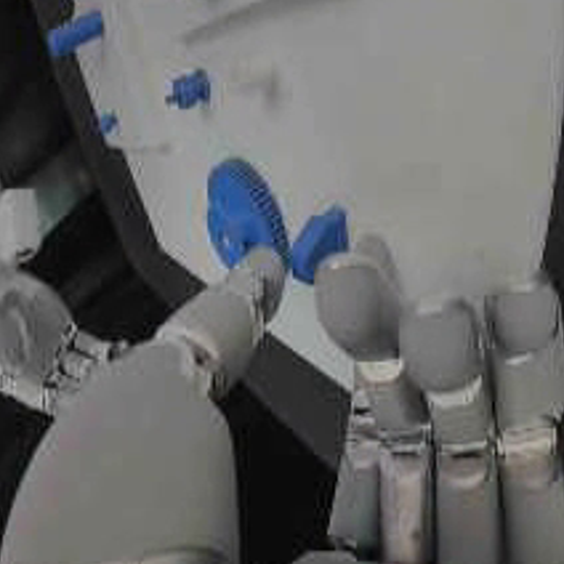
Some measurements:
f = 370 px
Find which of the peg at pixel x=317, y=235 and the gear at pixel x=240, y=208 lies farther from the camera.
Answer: Looks like the gear.
